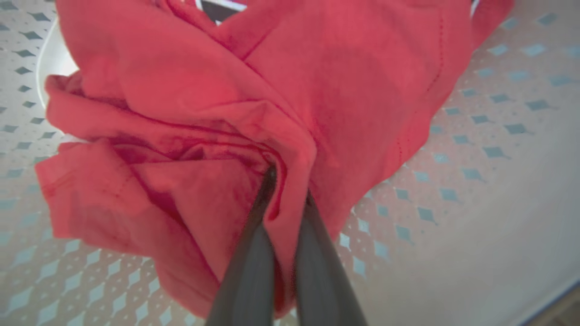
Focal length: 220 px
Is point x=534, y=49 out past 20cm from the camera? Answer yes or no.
No.
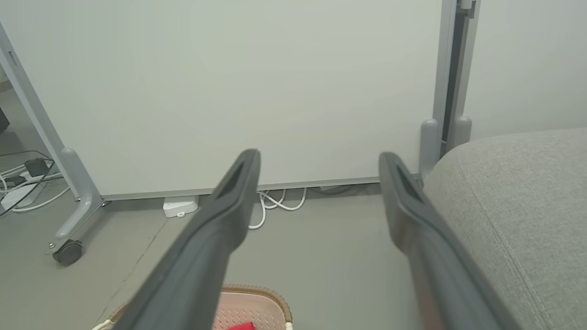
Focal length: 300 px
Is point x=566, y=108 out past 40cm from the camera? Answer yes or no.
Yes.
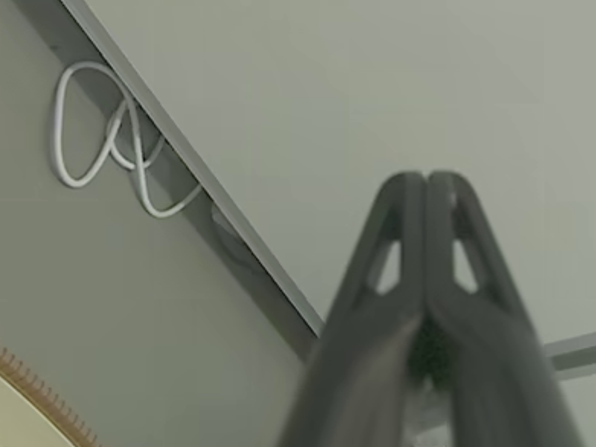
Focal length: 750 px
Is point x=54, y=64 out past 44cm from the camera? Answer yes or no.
Yes.
